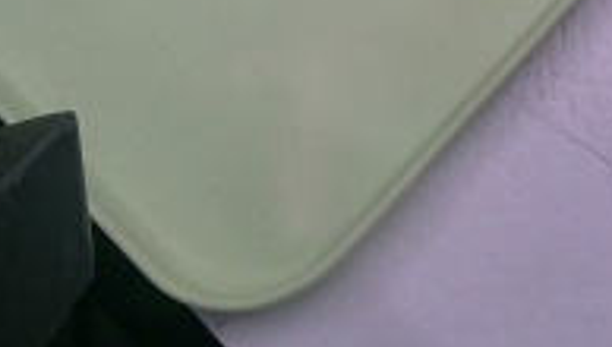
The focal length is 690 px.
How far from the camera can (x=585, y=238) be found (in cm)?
18.3

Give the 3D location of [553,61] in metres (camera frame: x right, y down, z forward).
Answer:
(0.077, -0.035, 0.206)

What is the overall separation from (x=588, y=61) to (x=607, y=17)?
0.060 feet

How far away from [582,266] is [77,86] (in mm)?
167

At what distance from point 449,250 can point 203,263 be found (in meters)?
0.07

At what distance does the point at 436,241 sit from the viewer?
0.19 metres

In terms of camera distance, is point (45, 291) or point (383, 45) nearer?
point (45, 291)

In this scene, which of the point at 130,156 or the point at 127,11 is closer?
the point at 130,156

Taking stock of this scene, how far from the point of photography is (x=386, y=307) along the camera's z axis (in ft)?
0.61

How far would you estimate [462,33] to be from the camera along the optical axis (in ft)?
0.71

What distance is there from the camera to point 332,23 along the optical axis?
0.741 feet

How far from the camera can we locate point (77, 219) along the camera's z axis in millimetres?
92

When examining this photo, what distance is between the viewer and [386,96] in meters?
0.21

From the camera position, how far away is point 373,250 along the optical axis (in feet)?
0.63

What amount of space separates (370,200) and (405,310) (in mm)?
32

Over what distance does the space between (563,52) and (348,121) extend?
2.77 inches

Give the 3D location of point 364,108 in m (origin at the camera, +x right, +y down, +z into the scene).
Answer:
(0.018, -0.020, 0.210)

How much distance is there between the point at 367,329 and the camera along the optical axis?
7.22 inches

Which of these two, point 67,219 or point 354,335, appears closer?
point 67,219

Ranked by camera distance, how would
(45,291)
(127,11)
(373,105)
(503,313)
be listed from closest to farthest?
(45,291), (503,313), (373,105), (127,11)

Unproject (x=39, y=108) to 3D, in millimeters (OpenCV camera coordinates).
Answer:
(-88, -22, 231)

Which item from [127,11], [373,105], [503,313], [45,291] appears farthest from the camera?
[127,11]

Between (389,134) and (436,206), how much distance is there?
0.03 metres
